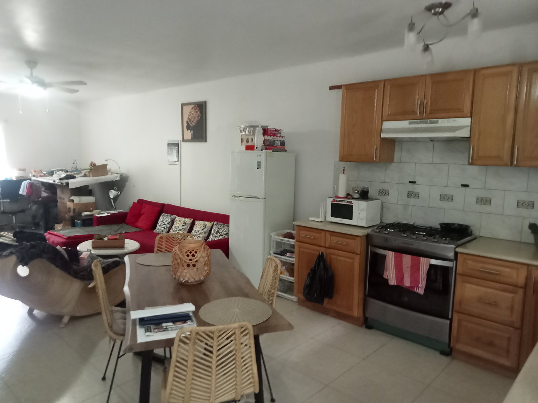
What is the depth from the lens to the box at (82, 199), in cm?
719.1
